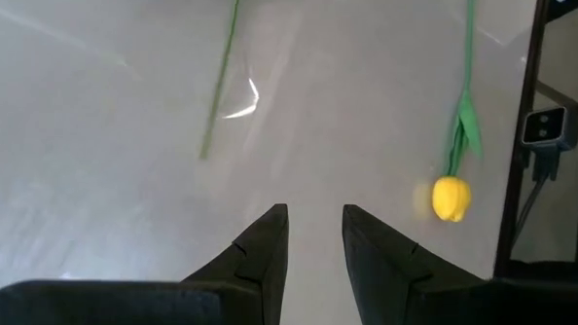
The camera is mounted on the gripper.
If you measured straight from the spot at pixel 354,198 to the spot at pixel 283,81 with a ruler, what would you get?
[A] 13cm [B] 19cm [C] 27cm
A
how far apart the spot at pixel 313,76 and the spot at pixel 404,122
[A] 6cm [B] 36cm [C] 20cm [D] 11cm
D
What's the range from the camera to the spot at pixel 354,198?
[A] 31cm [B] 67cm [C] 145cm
A
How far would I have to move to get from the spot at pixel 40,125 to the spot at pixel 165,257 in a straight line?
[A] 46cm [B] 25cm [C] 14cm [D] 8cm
C
